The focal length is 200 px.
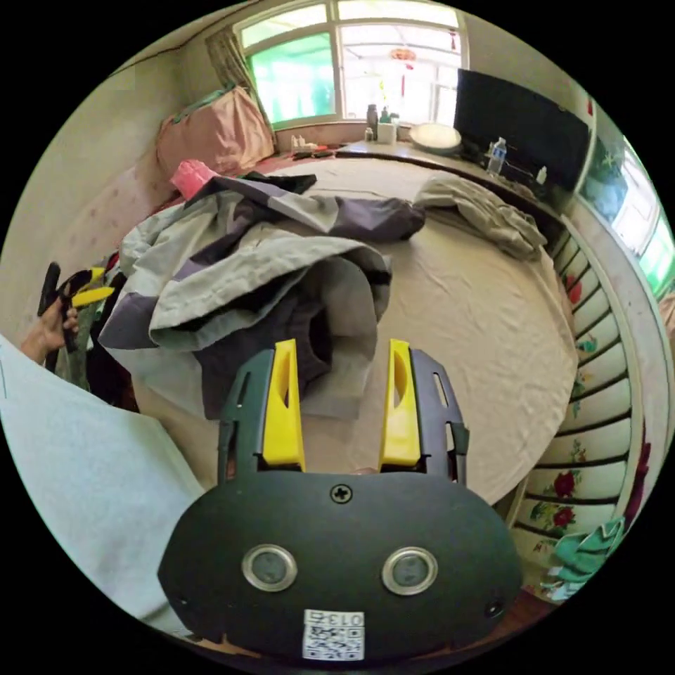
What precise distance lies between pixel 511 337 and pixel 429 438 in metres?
0.334

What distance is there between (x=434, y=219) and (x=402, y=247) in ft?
0.676

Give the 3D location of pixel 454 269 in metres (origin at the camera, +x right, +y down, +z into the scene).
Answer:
(0.228, -0.141, 0.333)

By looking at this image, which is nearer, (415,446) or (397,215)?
(415,446)

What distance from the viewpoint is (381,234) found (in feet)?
1.164

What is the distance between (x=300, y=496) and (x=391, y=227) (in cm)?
42.1

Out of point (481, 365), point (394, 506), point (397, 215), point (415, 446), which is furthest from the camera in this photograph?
point (397, 215)

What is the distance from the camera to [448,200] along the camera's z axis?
391 millimetres

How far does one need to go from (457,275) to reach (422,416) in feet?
1.169

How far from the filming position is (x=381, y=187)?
0.592 m

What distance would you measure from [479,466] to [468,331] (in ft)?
0.667

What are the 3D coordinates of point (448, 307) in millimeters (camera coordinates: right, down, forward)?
(187, -57, 300)

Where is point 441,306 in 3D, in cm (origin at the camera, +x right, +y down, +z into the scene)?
(17.4, -6.0, 30.3)

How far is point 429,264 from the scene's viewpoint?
34.5cm

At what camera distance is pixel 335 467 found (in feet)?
0.660

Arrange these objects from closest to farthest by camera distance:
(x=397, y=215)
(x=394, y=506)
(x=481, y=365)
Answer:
(x=394, y=506) < (x=481, y=365) < (x=397, y=215)

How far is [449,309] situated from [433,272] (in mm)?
87

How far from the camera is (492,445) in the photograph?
0.649 feet

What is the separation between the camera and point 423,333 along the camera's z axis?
28.2 centimetres

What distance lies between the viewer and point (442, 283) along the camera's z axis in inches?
12.80

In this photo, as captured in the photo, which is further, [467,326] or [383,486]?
[467,326]

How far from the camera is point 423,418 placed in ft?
0.233
